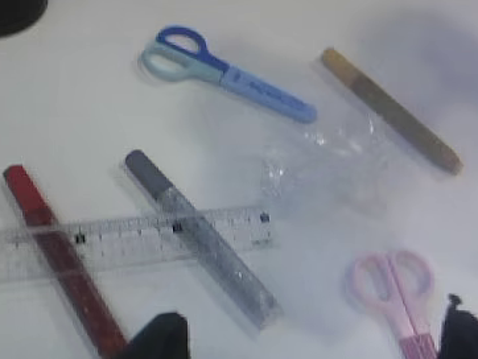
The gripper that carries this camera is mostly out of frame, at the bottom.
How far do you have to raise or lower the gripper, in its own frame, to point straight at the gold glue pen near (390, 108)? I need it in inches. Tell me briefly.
Move 1.6 in down.
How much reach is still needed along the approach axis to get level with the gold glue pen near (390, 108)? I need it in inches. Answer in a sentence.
The along-axis distance from the fingertips to the gold glue pen near (390, 108) works out to 13.5 in.
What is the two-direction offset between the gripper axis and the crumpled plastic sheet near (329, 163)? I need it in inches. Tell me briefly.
You'd move 0.5 in to the right and 2.5 in down.
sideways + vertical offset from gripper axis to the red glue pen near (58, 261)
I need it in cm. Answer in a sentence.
The gripper should go 12.8 cm to the left and 8.2 cm down.
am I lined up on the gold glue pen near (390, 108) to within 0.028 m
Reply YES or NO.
NO
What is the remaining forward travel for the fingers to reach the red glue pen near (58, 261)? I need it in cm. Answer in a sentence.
The approach-axis offset between the TCP and the red glue pen near (58, 261) is 19.4 cm.
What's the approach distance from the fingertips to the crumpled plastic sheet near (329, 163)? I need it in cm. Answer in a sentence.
The remaining forward travel before the fingers are even with the crumpled plastic sheet near (329, 163) is 29.8 cm.
